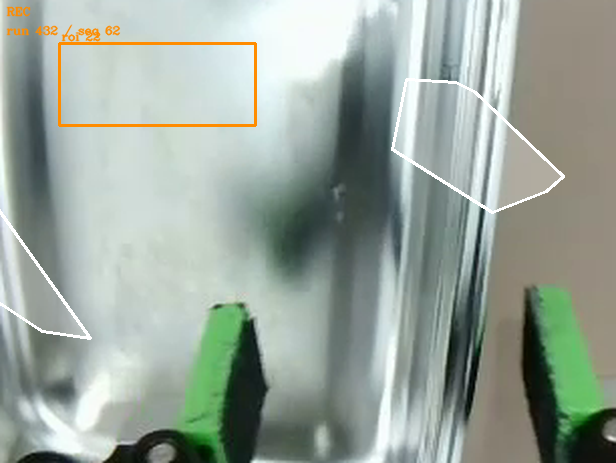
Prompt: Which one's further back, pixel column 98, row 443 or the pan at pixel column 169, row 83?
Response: pixel column 98, row 443

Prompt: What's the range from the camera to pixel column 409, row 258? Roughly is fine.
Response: 16 centimetres

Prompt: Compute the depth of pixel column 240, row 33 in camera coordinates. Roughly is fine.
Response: 15 centimetres

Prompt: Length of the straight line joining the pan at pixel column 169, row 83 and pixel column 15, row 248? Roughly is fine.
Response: 6 centimetres

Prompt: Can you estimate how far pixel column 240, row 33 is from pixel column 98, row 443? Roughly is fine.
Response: 12 centimetres

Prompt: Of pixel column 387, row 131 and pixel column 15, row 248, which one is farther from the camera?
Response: pixel column 15, row 248

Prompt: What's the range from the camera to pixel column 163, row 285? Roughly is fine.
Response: 17 centimetres

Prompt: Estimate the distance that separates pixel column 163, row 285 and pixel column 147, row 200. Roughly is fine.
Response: 2 centimetres

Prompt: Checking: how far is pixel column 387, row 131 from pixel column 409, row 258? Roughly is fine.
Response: 3 centimetres

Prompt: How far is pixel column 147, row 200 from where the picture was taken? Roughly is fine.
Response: 17 centimetres

